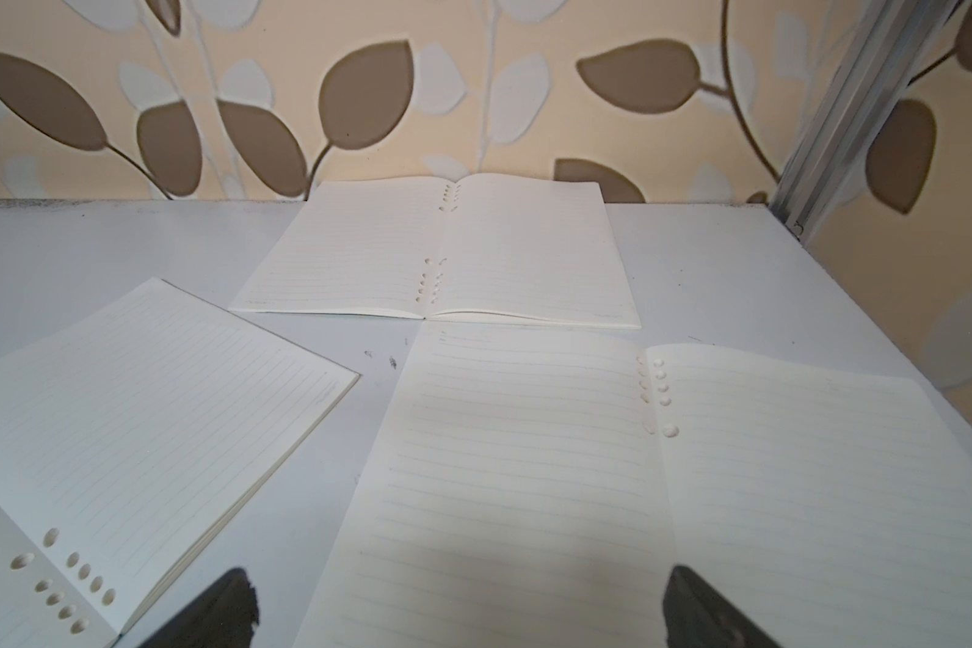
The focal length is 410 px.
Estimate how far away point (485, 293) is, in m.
0.313
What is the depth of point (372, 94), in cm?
39.9
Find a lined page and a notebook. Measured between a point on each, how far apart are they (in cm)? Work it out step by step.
Lined page: pixel (485, 617), depth ≈ 16.6 cm
Notebook: pixel (485, 248), depth ≈ 35.6 cm
Difference in the image plane ≈ 18.9 cm
Depth difference = 35.6 − 16.6 = 19.0 cm
Total distance = √(difference in the image plane² + depth difference²) = √(18.9² + 19.0²) = 26.8 cm
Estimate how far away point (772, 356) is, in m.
0.264
